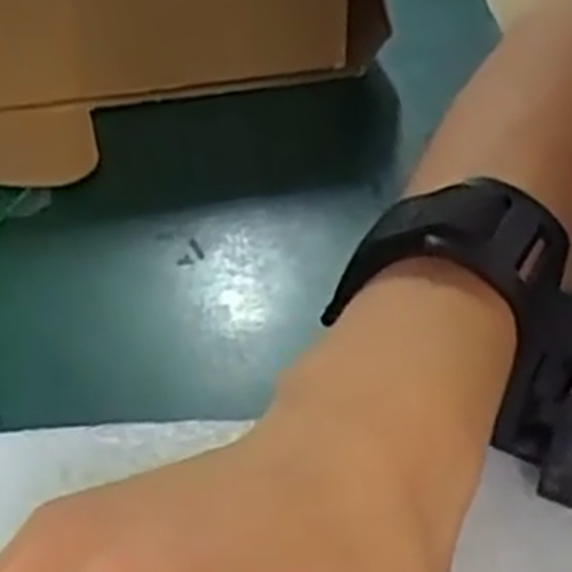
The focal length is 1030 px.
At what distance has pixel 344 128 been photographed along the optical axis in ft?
1.45

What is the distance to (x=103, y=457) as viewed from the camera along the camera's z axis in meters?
0.28

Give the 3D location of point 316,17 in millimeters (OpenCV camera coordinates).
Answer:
(13, -111, 427)

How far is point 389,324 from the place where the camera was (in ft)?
0.83

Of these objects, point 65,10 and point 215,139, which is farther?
point 215,139

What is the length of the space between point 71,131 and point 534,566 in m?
0.27

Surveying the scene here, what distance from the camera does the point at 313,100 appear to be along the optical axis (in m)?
0.44

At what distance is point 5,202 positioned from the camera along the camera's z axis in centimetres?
38.1

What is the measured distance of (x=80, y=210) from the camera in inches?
15.03

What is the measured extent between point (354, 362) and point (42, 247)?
160 mm

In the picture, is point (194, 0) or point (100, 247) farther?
point (194, 0)

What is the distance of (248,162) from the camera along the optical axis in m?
0.44

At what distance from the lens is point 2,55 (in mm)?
402

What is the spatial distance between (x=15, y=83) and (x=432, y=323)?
0.24 meters

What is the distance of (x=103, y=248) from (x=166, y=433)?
0.321ft

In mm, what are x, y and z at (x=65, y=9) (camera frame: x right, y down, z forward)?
(-85, -107, 394)

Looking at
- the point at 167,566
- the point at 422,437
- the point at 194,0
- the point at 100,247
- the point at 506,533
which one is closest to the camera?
the point at 167,566

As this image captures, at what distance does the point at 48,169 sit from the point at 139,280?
0.12 metres

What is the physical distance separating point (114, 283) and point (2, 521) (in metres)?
0.11

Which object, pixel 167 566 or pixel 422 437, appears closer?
pixel 167 566

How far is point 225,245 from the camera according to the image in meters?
0.37

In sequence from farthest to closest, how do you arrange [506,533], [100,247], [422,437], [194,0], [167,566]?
[194,0]
[100,247]
[506,533]
[422,437]
[167,566]

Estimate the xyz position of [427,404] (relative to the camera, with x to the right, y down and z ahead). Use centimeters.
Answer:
(3.2, 2.7, 23.4)
